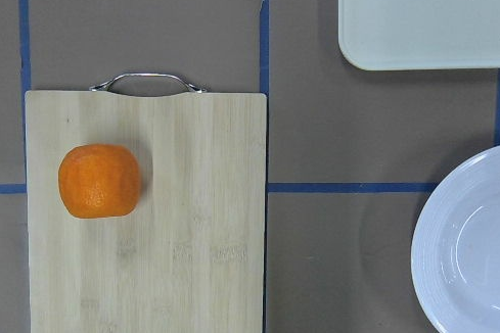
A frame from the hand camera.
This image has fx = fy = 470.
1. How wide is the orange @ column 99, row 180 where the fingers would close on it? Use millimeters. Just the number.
71
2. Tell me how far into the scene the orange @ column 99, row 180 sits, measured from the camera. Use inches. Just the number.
16.1
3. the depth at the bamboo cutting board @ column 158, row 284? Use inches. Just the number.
19.4
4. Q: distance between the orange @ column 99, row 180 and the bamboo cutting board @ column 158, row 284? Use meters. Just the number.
0.139
